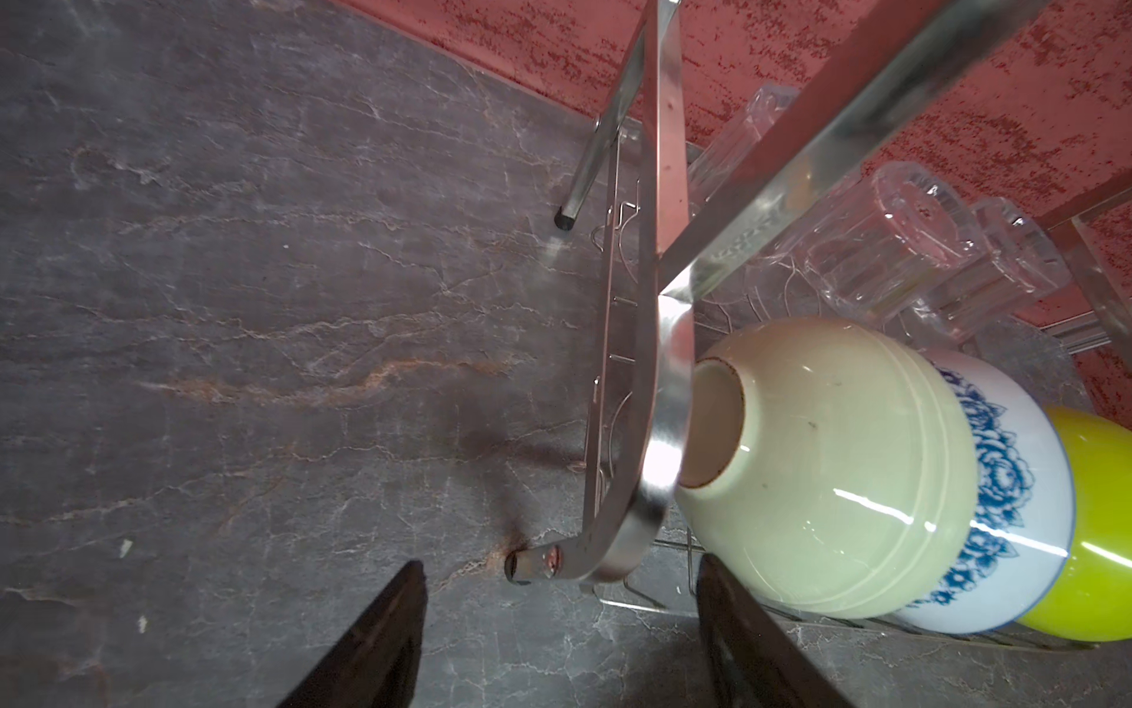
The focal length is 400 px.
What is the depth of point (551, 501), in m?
0.230
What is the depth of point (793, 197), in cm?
7.5
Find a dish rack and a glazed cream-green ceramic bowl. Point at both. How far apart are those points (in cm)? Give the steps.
Dish rack: at (914, 45), depth ≈ 5.2 cm
Glazed cream-green ceramic bowl: at (827, 490), depth ≈ 12.2 cm
Gap in the image plane ≈ 8.5 cm
Depth gap = 12.2 - 5.2 = 7.0 cm
Total distance = √(gap in the image plane² + depth gap²) = √(8.5² + 7.0²) = 11.0 cm
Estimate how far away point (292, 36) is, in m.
0.294
